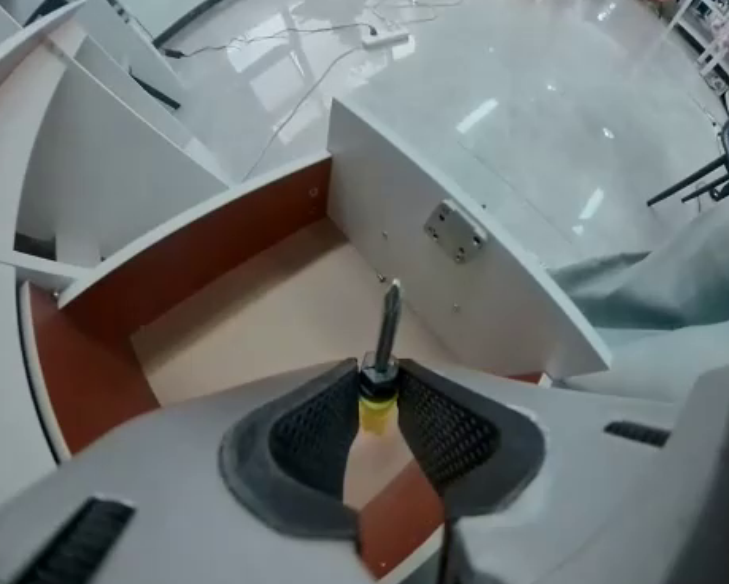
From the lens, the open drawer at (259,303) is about 255mm away.
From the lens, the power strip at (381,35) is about 714mm away.
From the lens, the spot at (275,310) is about 257mm away.
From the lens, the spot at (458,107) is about 683mm away.
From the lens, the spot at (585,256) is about 606mm away.
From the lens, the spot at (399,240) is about 219mm away.
